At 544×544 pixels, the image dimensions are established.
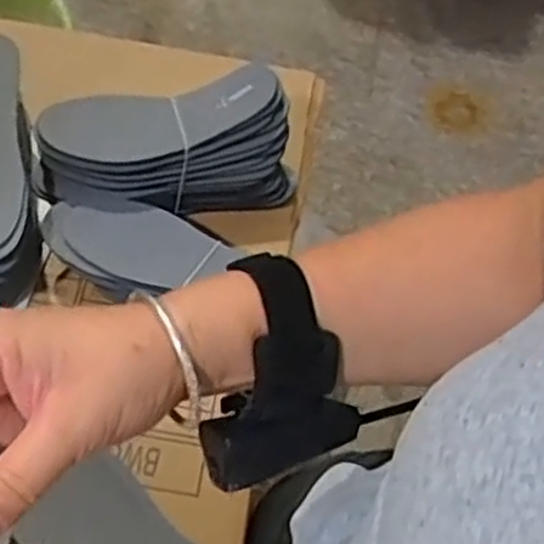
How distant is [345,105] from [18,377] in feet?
5.145

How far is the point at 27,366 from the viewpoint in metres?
0.299

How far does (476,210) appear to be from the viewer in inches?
15.21

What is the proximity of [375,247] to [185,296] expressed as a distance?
0.298 feet

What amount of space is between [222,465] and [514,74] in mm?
1679

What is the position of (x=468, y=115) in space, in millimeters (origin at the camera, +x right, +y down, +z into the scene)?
(402, -321, 1776)

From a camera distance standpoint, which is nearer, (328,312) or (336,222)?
(328,312)

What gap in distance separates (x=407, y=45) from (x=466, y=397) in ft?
5.664

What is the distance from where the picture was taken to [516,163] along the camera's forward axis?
177.3 cm

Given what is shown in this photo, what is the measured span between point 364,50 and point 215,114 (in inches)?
47.43

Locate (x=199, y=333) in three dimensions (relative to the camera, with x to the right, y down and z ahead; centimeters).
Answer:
(-2.8, 2.4, 32.9)

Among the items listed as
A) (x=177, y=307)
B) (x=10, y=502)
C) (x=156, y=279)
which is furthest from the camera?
(x=156, y=279)

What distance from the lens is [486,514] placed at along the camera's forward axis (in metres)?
0.244

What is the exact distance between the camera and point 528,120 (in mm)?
1812

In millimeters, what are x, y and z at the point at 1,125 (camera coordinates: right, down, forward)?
(-244, -132, 753)

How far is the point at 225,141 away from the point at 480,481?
21.29 inches

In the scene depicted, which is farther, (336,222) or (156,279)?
(336,222)

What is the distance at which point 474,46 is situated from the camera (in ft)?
6.292

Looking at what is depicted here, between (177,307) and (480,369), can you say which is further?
(177,307)

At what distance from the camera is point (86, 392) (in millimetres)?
296

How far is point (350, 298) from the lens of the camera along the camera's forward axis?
372mm

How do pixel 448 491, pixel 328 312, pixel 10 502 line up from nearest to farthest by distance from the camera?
pixel 448 491 < pixel 10 502 < pixel 328 312

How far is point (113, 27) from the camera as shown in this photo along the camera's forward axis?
6.028ft
